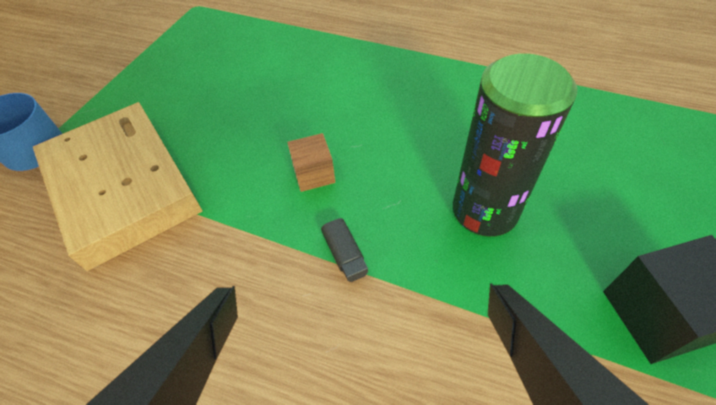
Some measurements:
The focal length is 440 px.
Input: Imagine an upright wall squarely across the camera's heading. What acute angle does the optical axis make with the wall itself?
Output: 36 degrees
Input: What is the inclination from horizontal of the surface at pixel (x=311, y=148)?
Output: 0 degrees
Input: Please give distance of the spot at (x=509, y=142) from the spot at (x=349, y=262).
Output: 5.5 inches
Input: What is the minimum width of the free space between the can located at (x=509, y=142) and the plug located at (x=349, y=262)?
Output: 3.2 inches
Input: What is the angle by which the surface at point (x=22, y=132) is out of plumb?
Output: 0 degrees
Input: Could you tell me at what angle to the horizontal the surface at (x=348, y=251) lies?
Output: 0 degrees
